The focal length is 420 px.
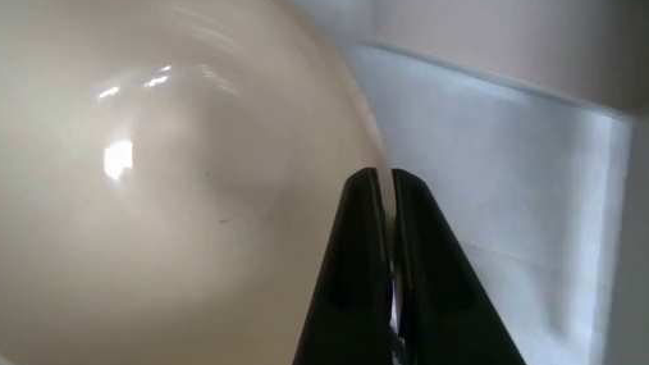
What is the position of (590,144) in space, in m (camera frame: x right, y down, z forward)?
(0.424, -0.062, 0.636)

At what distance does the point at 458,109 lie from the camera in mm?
675

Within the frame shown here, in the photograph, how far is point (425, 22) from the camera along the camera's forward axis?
21.08 inches

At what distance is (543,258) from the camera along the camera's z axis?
67.1 cm

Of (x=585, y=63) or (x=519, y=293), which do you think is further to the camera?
(x=519, y=293)

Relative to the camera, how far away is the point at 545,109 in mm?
648

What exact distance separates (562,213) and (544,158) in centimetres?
9.6

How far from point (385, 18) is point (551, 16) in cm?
20.5

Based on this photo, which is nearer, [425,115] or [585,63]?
[585,63]

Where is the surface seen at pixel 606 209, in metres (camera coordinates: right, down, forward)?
(0.454, 0.043, 0.638)

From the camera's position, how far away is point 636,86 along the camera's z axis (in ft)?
1.593

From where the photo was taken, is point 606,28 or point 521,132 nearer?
point 606,28

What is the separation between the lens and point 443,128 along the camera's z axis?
26.84 inches

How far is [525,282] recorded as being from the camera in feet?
2.238

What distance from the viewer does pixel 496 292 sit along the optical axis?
69.2 centimetres

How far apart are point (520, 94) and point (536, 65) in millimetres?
136

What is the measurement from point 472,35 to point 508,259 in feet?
1.226
